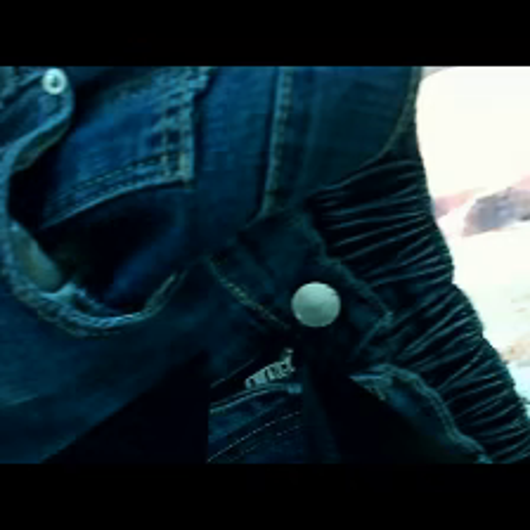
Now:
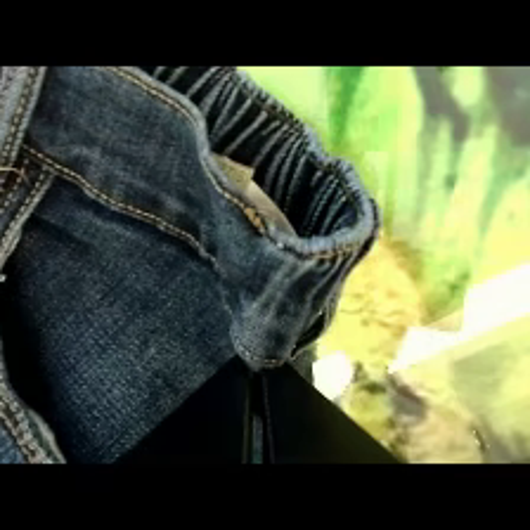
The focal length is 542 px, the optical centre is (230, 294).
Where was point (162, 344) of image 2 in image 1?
out of view
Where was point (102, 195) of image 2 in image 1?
out of view
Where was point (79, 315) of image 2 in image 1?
out of view
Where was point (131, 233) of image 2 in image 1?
out of view
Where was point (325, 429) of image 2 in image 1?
on the gripper
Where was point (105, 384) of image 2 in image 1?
out of view
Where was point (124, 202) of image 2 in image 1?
out of view
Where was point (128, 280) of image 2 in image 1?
out of view
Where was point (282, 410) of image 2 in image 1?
on the gripper
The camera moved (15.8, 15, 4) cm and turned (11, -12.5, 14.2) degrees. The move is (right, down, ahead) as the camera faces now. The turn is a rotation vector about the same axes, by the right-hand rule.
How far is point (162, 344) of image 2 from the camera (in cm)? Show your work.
Same point in image 1: out of view, so can't triangulate
Estimated depth ≈ 14.0 cm
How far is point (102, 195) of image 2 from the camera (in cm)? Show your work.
Same point in image 1: out of view, so can't triangulate
Estimated depth ≈ 15.0 cm
